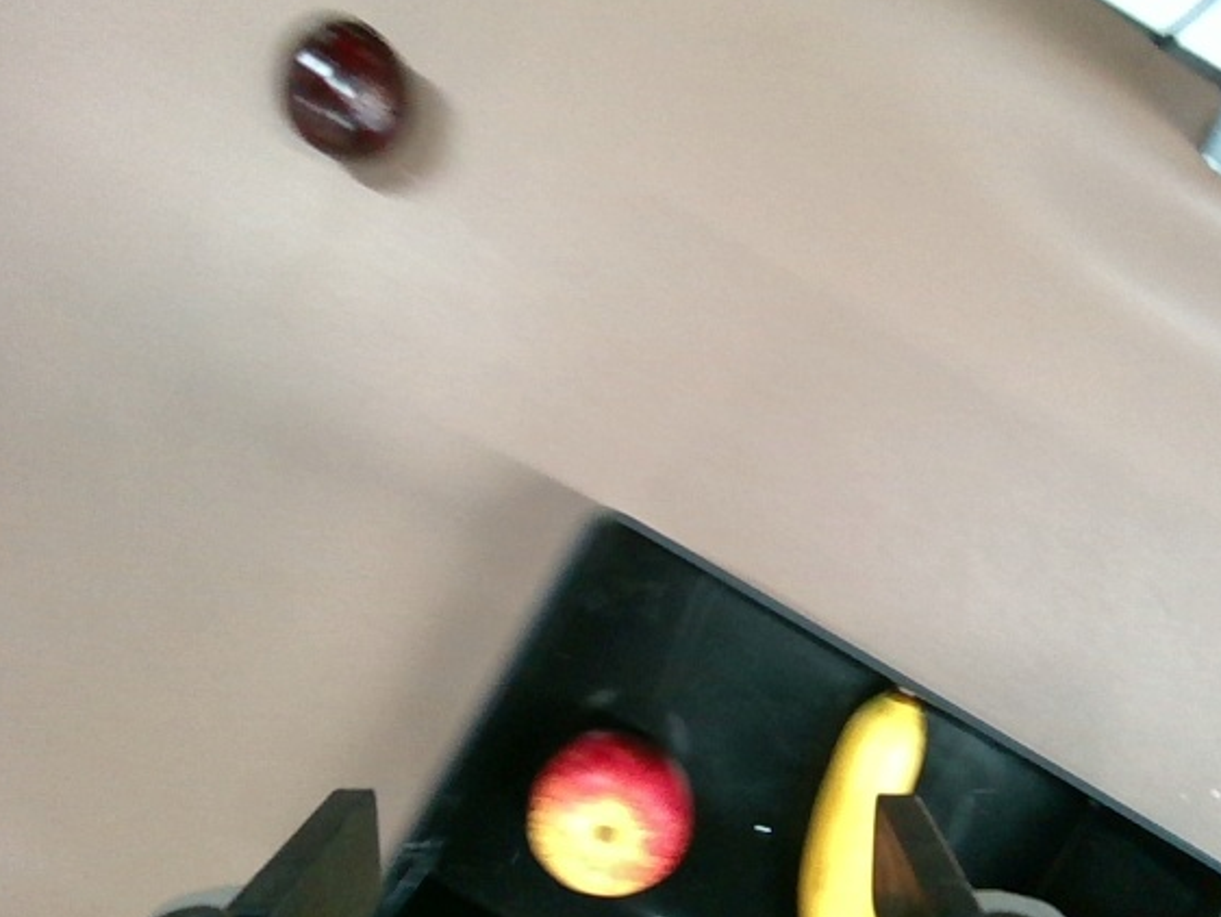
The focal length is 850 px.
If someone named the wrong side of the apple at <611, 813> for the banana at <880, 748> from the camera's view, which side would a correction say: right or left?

Right

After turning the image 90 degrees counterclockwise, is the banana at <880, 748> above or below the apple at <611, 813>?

Above

